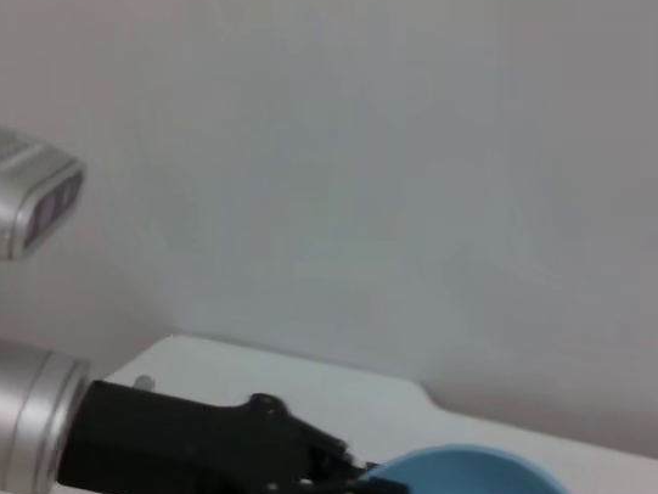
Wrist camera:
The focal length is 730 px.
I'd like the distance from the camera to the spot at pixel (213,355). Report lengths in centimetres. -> Around 77.9 centimetres.
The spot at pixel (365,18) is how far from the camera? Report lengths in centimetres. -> Somewhere near 43.9 centimetres.
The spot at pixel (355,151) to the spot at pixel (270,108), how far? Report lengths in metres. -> The distance is about 0.080 metres.
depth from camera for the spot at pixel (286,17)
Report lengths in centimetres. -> Estimated at 48.0 centimetres.
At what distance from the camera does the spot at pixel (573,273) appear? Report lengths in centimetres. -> The spot at pixel (573,273) sits about 43.4 centimetres away.
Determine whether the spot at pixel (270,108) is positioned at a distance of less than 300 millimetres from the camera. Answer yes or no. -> No
